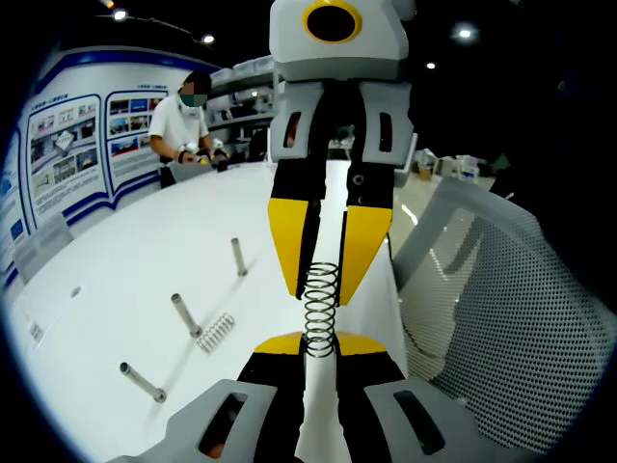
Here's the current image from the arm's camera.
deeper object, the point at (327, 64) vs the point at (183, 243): the point at (183, 243)
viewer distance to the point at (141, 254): 33.4 cm
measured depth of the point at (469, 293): 16.9 cm
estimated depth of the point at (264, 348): 8.4 cm
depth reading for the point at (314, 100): 9.8 cm
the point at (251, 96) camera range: 239.1 cm
